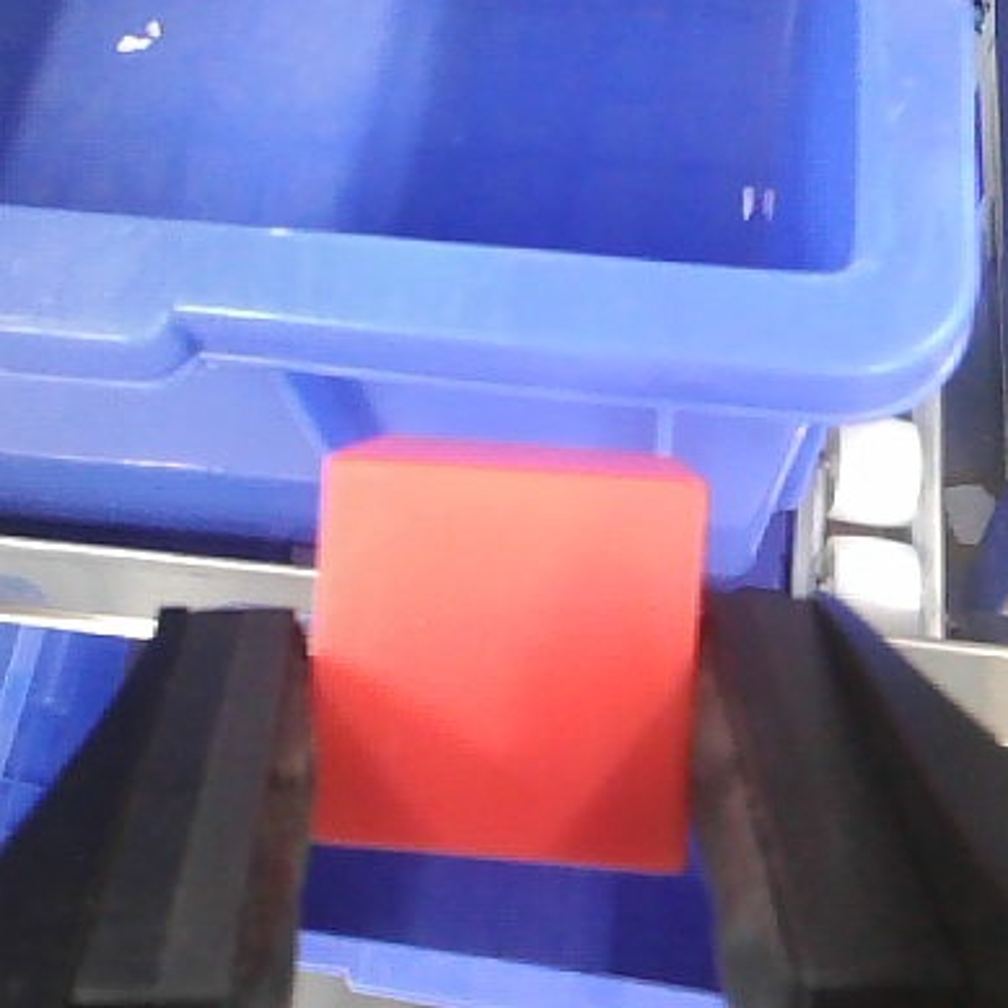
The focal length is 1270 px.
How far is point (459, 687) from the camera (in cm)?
10.8
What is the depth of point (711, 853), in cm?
10.1
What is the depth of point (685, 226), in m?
0.388
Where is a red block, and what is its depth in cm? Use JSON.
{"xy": [511, 594], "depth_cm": 10.7}
